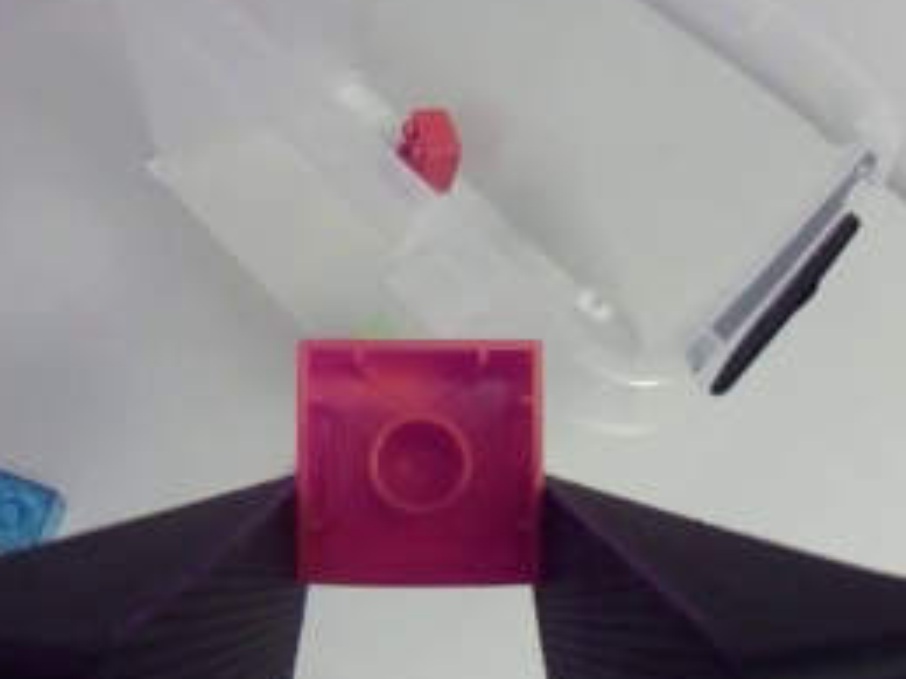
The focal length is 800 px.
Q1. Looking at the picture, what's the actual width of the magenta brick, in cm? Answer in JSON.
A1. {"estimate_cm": 3.2}

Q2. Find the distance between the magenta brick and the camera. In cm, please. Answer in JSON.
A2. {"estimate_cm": 10.2}

